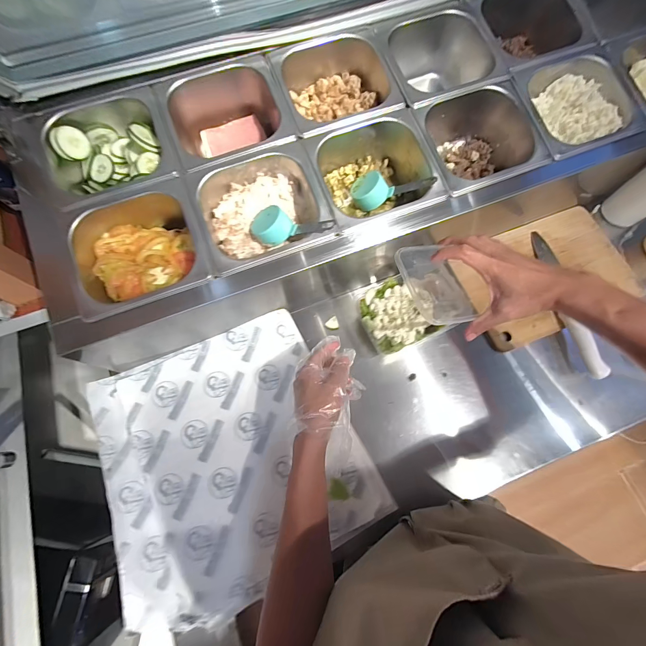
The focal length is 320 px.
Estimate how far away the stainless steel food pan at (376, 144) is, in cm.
49.6
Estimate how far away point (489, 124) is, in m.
0.47
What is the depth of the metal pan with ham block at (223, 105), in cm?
50.4
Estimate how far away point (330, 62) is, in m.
0.48
